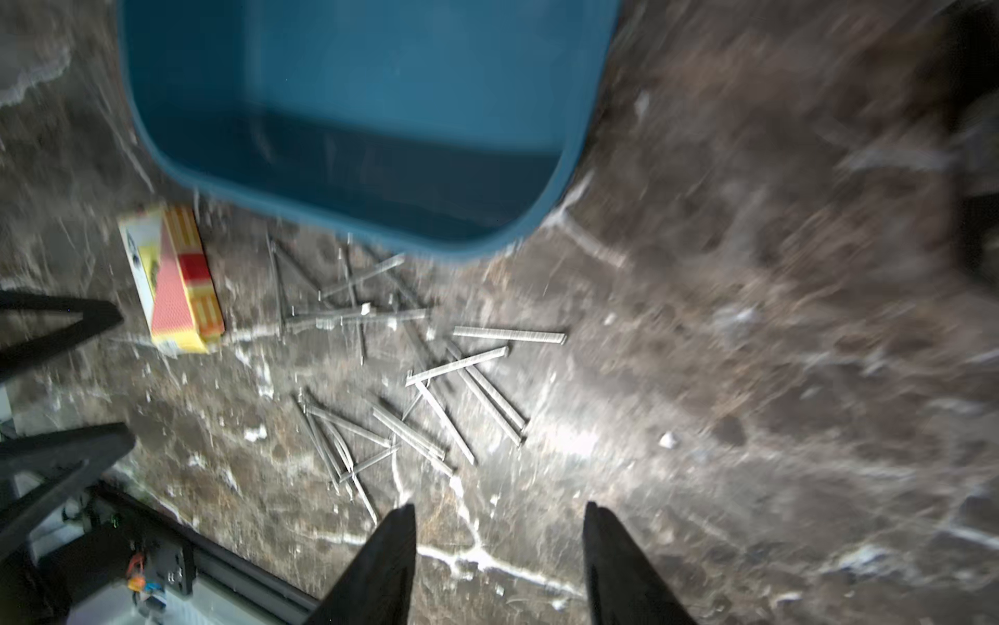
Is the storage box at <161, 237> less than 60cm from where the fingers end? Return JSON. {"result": true}
